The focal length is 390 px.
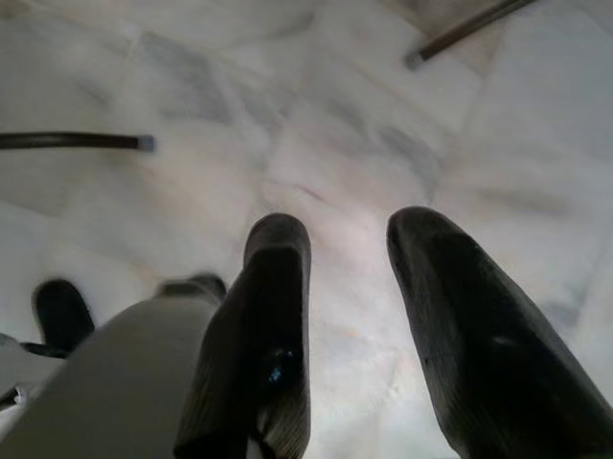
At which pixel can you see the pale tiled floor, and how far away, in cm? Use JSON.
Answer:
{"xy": [317, 124], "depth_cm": 63.7}

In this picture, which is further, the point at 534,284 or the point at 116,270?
the point at 534,284

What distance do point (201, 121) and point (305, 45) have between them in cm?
21.1

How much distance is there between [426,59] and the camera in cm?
64.4

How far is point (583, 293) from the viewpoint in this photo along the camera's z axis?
2.210ft

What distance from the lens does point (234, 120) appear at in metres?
0.622

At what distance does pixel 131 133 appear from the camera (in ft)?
1.979

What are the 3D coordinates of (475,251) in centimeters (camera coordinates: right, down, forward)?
(3.2, 0.5, 7.3)

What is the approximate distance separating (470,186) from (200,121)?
18.02 inches

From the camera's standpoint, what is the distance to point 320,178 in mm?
633

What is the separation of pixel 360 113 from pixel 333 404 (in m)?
0.476

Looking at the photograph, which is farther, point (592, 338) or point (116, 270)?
point (592, 338)

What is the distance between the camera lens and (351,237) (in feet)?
2.073

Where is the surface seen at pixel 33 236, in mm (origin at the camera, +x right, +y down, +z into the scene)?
(-406, 16, 581)

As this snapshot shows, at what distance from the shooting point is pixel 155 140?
0.607m

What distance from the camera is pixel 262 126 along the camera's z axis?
2.056 feet

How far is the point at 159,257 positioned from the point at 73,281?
131 millimetres
